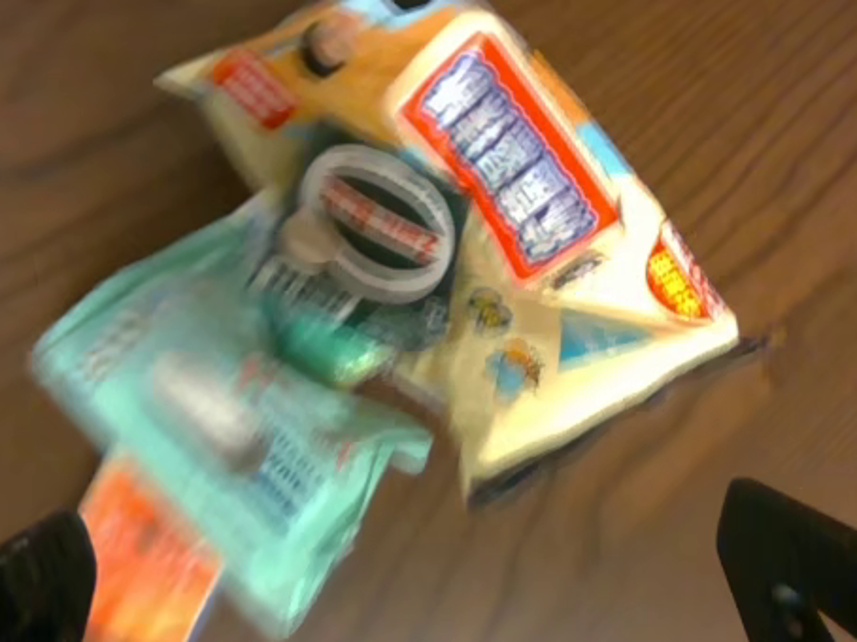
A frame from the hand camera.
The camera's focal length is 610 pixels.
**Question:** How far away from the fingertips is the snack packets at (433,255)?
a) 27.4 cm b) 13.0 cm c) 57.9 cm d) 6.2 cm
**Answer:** b

